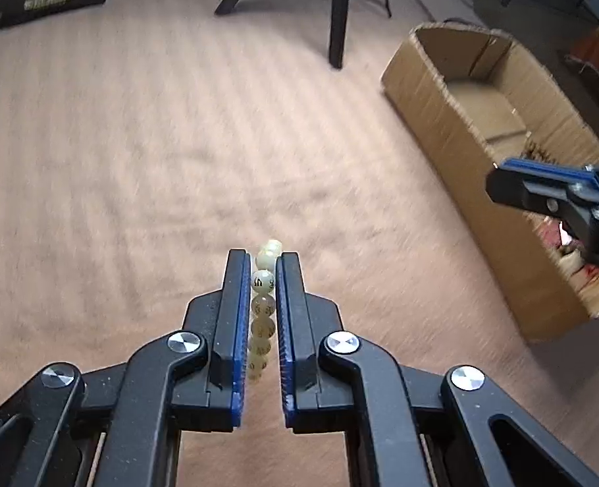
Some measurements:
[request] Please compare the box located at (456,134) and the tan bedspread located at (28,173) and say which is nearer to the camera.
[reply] The tan bedspread.
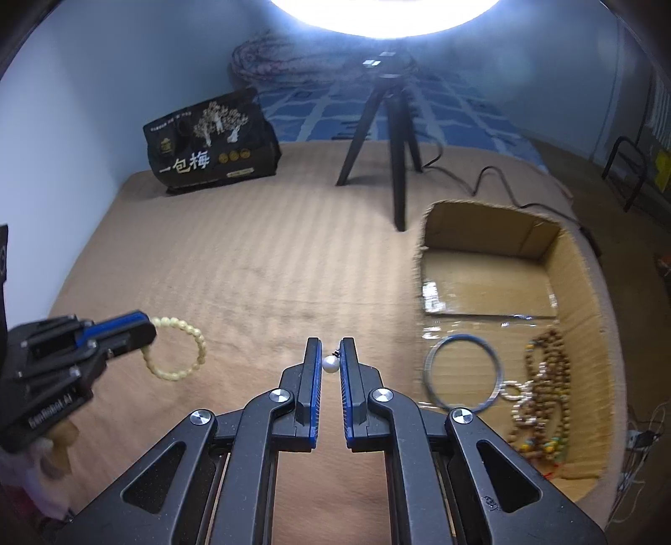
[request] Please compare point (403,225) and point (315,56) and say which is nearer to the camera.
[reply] Point (403,225).
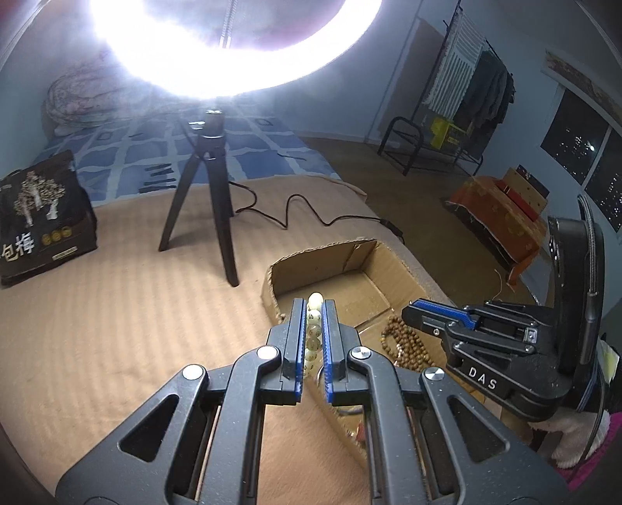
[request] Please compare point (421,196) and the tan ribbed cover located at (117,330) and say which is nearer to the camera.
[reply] The tan ribbed cover located at (117,330).
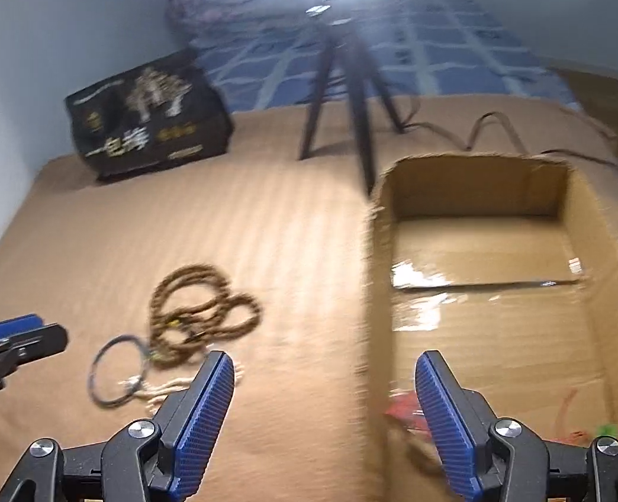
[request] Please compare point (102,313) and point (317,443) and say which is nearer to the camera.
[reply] Point (317,443).
